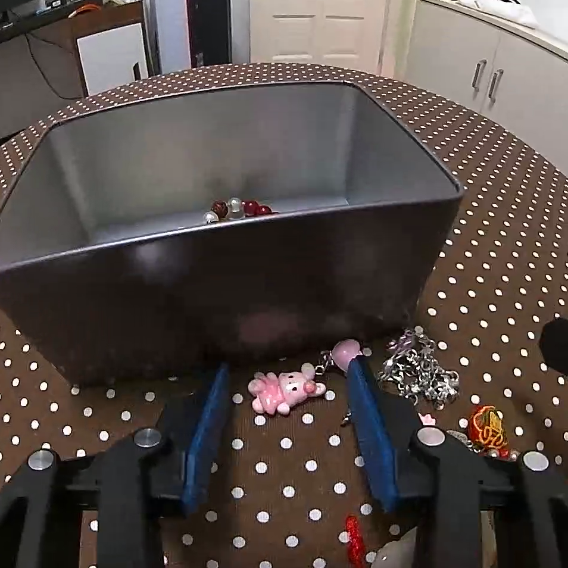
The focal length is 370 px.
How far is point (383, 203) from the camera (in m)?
0.09
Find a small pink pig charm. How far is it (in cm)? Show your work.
Pixel: (275, 392)
Edges: (254, 397), (323, 383)
Apparent size = √((323 - 254)² + (397 - 383)²) = 70 px
Actual size ≈ 2.5 cm
Depth = focal length × actual size / apparent size = 370 × 2.5 / 70 = 13.2 cm
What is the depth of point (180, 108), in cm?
14.1
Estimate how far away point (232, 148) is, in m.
0.16
